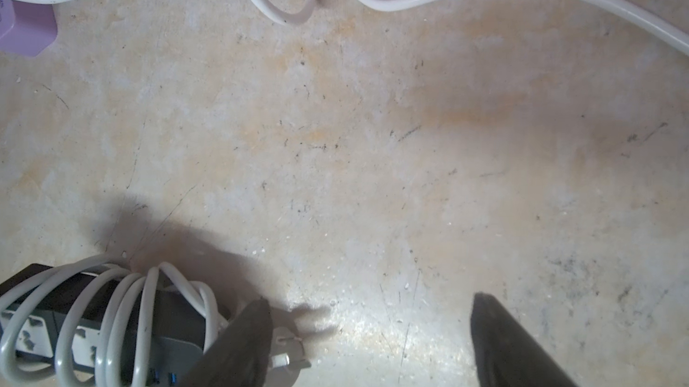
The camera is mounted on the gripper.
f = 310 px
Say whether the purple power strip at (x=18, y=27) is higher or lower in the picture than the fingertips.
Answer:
Higher.
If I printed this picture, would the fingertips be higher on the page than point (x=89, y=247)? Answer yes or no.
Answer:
No.
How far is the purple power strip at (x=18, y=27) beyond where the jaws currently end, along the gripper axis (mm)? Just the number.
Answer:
247
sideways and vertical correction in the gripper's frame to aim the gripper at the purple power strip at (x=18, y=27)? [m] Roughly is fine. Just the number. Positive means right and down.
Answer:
-0.33, -0.05
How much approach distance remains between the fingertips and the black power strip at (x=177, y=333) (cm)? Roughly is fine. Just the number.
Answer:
7
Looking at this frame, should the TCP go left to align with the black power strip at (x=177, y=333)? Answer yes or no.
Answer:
Yes.
